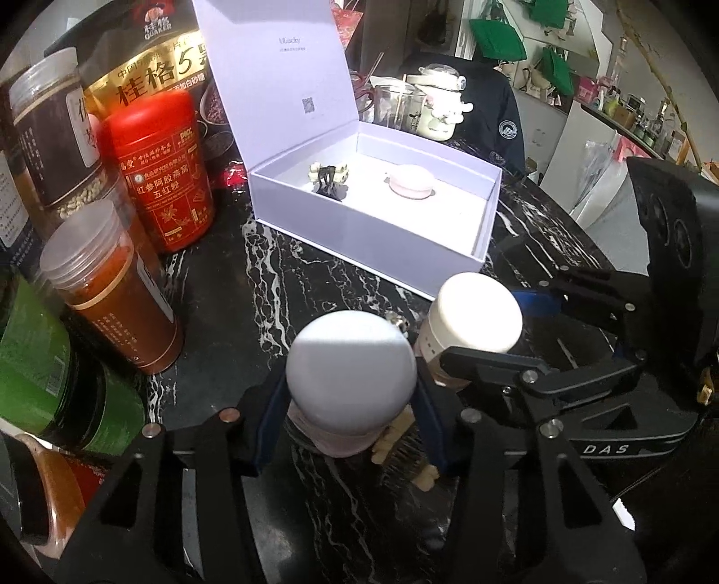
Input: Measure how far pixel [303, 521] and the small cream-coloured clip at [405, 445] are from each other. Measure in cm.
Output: 8.0 centimetres
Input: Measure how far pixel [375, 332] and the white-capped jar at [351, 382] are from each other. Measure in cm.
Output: 2.2 centimetres
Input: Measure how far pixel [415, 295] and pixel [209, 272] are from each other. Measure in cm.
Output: 18.9 centimetres
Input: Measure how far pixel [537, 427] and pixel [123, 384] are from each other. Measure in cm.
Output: 22.0 centimetres
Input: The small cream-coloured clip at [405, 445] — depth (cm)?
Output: About 12.5 centimetres from the camera.
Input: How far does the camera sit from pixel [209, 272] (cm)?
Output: The camera is 23.3 centimetres from pixel [209, 272].
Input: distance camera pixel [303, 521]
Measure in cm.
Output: About 11.8 centimetres from the camera.
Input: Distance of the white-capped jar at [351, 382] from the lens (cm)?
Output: 8.8 centimetres from the camera.
